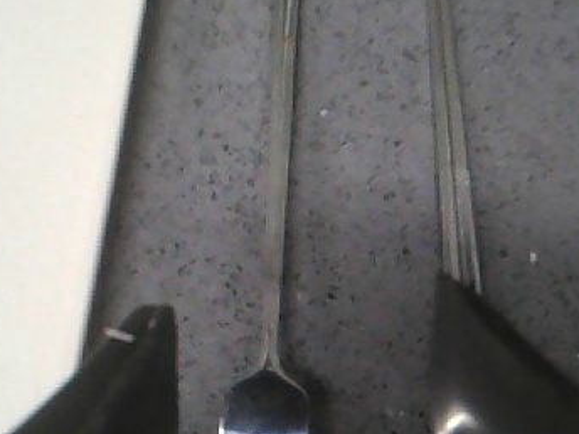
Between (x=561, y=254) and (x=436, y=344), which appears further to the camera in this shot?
(x=561, y=254)

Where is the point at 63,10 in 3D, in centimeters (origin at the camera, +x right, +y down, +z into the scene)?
(-7.8, -7.1, 28.2)

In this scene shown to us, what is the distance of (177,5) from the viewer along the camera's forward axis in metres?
0.28

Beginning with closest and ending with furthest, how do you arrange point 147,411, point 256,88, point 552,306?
point 147,411, point 552,306, point 256,88

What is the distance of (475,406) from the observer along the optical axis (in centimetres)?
9.6

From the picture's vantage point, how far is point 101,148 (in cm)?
26.7

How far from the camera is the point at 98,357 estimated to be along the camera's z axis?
9.8cm

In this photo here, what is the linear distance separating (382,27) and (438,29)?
0.063ft

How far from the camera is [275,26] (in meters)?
0.28

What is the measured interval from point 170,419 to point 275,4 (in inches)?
7.94

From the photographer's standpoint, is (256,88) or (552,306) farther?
(256,88)

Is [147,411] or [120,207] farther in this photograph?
[120,207]

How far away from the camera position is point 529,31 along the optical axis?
11.17 inches

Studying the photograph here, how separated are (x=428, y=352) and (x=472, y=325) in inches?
6.00

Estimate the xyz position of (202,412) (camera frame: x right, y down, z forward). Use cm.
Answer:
(-2.5, 5.6, 24.7)

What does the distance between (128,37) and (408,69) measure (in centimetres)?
9.5

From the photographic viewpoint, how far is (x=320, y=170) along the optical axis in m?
0.27

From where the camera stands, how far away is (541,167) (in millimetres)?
269

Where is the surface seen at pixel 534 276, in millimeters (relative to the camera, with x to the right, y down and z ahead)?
(75, 18, 259)

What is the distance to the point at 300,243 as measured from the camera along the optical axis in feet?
0.86

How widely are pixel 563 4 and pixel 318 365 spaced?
5.97 inches

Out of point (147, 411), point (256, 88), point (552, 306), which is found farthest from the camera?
point (256, 88)

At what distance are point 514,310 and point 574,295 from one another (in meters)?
0.02
